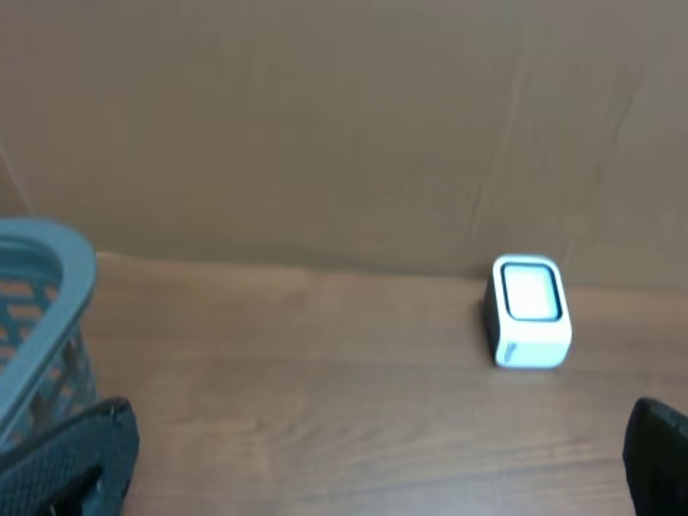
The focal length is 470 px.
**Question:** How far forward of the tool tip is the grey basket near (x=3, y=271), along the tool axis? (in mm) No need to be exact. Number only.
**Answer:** 209

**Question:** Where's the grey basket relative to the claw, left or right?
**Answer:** left

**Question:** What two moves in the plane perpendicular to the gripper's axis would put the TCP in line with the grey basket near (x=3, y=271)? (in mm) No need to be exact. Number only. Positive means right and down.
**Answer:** -254, 74

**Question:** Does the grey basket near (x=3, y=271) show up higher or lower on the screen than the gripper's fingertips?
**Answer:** higher

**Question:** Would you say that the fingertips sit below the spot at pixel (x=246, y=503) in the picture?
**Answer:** no

